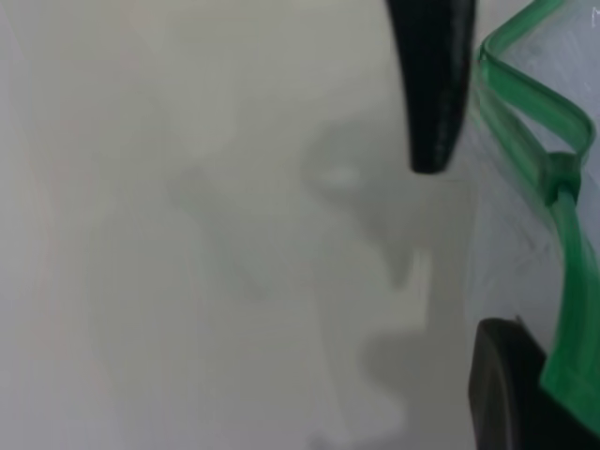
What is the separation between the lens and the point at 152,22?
0.39 meters

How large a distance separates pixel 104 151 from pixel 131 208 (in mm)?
46

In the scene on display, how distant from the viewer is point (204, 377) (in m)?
0.32

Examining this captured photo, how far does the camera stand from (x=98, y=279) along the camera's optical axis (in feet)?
1.13

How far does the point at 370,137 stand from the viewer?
336mm

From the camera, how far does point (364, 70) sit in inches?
13.69

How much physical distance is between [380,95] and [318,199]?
74 mm

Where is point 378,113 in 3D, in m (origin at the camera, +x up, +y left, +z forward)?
(0.070, -0.042, 0.340)

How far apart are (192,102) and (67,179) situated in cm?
9.3

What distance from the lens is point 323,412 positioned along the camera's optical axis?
30.1 cm

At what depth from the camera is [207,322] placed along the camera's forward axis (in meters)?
0.32

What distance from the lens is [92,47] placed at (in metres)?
0.39

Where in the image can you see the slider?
[562,173]

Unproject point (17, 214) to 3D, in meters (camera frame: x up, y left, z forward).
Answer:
(0.011, 0.184, 0.369)

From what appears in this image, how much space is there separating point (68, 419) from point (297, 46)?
260 millimetres
